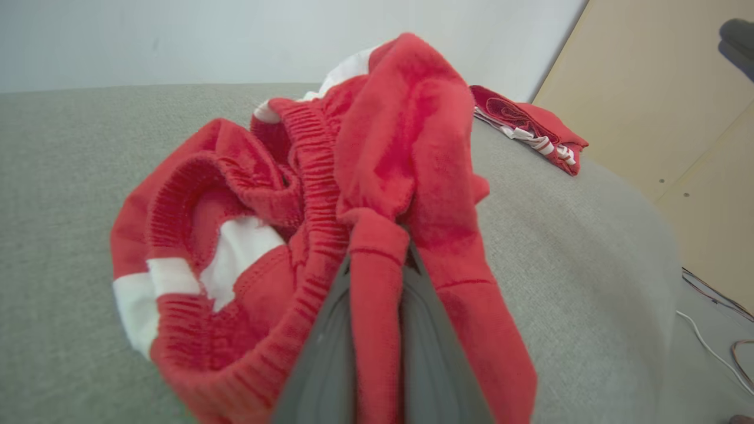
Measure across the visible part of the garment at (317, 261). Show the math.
Actual span ~ 12.1 cm
Edges: (118, 307), (476, 225)
Span in the image = sqrt((476 - 118)**2 + (307 - 225)**2) = 367 px
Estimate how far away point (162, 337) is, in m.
0.084
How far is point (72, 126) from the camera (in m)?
0.165
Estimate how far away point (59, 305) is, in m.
0.092
